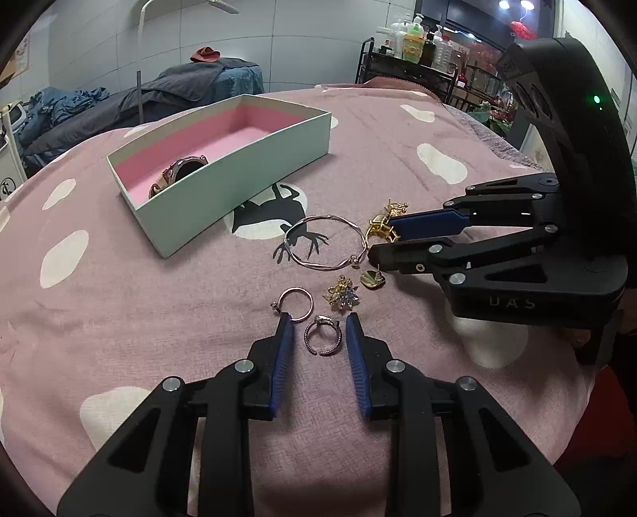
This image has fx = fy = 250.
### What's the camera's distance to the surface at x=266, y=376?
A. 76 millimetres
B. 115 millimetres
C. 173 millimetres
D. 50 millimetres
A

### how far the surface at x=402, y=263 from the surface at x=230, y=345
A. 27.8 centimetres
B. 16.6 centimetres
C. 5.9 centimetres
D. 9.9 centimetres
D

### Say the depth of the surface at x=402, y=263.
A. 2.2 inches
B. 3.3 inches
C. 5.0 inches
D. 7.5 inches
C

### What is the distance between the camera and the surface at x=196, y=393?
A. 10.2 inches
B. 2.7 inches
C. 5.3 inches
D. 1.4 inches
B

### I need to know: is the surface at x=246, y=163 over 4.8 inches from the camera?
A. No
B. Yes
B

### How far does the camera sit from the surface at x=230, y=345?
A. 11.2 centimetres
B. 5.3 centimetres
A

